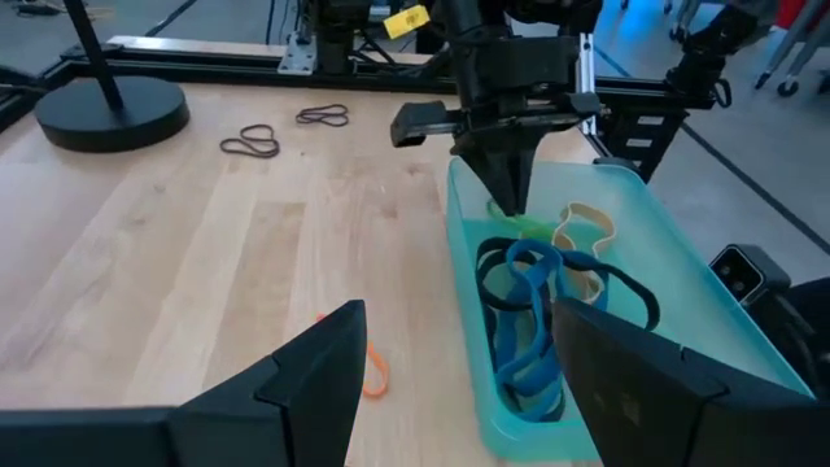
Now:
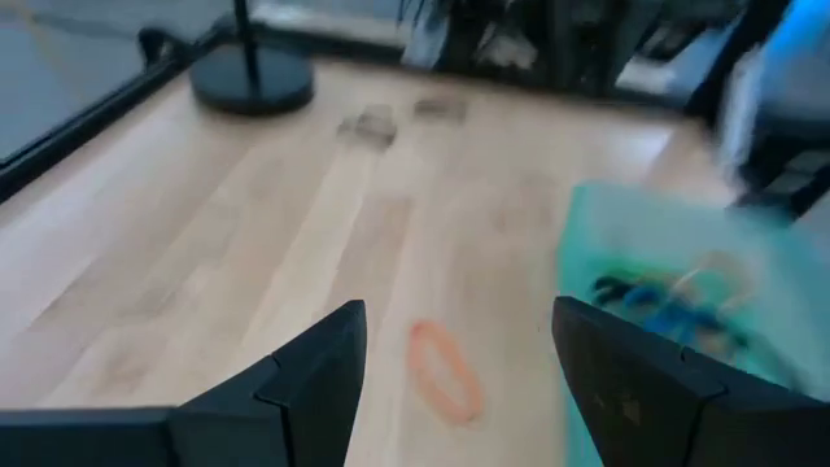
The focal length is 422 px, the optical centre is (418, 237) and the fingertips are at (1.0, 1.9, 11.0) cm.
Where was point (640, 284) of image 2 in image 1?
[519, 242]
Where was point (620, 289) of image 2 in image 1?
[500, 249]
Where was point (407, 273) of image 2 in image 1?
[306, 270]
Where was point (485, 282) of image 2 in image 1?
[383, 267]
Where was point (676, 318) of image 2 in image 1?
[550, 266]
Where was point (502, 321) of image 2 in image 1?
[402, 298]
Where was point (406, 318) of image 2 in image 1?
[309, 311]
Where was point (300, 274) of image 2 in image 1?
[193, 290]
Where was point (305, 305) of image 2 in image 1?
[204, 319]
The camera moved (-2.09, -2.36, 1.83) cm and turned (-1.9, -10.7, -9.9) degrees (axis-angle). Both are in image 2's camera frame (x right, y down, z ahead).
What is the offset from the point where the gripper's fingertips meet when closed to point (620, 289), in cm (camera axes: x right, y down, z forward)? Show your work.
Match in image 1: (500, 249)
Lens distortion: small
Without the rotation = (500, 249) rotated by (1.9, 10.7, 9.9) degrees = (583, 257)
Shift in x = 583 - 620 = -37 px
Pixels from centre = 583 - 418 = 165 px
Depth = (focal length · move right - pixels from centre · move ahead) / shift = (422 · (-2.09) - 165 · 1.83) / (-37) = (-881.98 - 301.95) / (-37) = -1183.93 / (-37) = 32.0 cm
Right of the camera = (x - centre x) · depth / focal length = (620 - 418) · 32.0 / 422 = 15.3 cm
Down from the camera = (y - centre y) · depth / focal length = (289 - 237) · 32.0 / 422 = 3.9 cm
From the fingertips = (right, down, depth) - fingertips = (15.3, 3.9, 32.0) - (1.0, 1.9, 11.0) = (14.3, 2.0, 21.0) cm
Would the fingertips close on that exact spot? no
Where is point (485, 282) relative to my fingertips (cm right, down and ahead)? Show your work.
Match in image 1: (383, 267)
Lens distortion: small
Without the rotation = (383, 267) rotated by (1.9, 10.7, 9.9) degrees = (458, 253)
Shift in y = 253 - 282 = -29 px
Pixels from centre = 253 - 237 = 16 px
Depth = (focal length · move down - pixels from centre · move ahead) / shift = (422 · (-2.36) - 16 · 1.83) / (-29) = (-995.92 - 29.28) / (-29) = -1025.2 / (-29) = 35.4 cm
Right of the camera = (x - centre x) · depth / focal length = (485 - 418) · 35.4 / 422 = 5.6 cm
Down from the camera = (y - centre y) · depth / focal length = (282 - 237) · 35.4 / 422 = 3.8 cm
From the fingertips = (right, down, depth) - fingertips = (5.6, 3.8, 35.4) - (1.0, 1.9, 11.0) = (4.6, 1.9, 24.4) cm
Would the fingertips close on that exact spot? no
